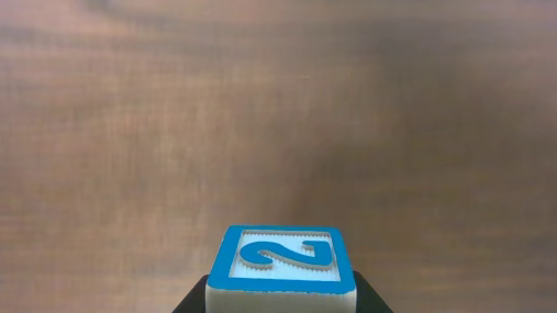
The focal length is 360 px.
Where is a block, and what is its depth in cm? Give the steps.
Position in the image: (281, 286)
Edges: (205, 297), (355, 297)
Size in pixels = 355 − 205 = 150 px
Physical size ≈ 3.2 cm
Depth = focal length × physical size ÷ size in pixels = 360 × 3.2 ÷ 150 = 7.7 cm
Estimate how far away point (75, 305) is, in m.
0.156
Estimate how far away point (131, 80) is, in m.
0.187
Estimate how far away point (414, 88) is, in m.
0.179
